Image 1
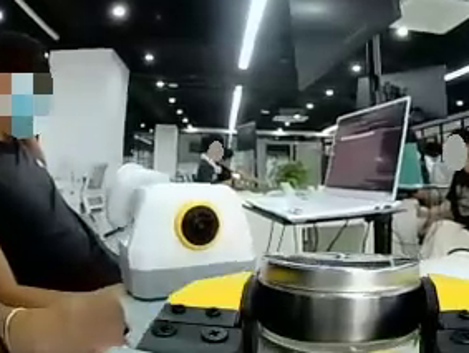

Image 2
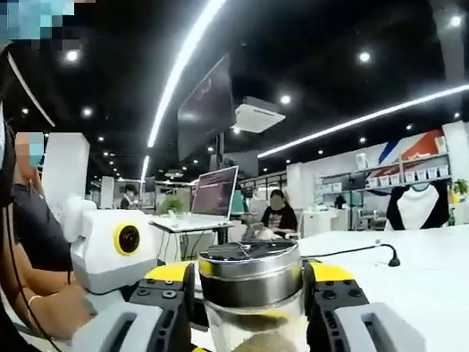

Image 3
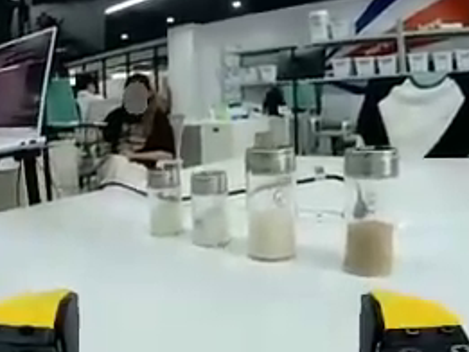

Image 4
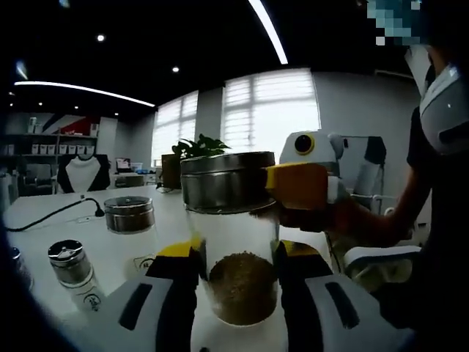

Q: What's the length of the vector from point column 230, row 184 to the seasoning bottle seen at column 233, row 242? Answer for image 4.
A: Somewhere around 3.1 cm.
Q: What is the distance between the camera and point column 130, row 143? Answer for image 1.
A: 623.9 cm, roughly.
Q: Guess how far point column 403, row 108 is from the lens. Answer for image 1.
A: I'd estimate 69.6 cm.
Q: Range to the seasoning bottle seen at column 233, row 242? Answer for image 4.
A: About 7.4 cm from the camera.
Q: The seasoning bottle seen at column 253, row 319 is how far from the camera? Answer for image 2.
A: It's 7.2 cm away.
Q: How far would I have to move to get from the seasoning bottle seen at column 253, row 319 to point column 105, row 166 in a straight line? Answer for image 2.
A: Roughly 661.2 cm.
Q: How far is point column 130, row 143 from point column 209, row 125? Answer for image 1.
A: The distance is about 154.1 cm.
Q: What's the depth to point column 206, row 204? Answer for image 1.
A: Maybe 19.3 cm.
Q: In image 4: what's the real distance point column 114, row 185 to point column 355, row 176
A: It comes to 499.2 cm.
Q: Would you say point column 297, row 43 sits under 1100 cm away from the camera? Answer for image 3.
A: yes
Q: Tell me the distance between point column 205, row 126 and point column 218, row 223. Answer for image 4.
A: That's roughly 302.4 cm.
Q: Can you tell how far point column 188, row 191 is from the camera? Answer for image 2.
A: The camera is 591.6 cm from point column 188, row 191.
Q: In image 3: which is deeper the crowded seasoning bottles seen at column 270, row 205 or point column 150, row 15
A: Farther: point column 150, row 15
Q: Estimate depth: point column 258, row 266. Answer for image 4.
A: Roughly 7.8 cm from the viewpoint.
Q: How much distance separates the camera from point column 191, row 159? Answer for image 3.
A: About 374.1 cm from the camera.
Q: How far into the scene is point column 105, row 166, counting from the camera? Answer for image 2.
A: Estimated at 511.6 cm.
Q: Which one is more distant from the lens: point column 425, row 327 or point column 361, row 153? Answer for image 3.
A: Point column 361, row 153 is deeper.
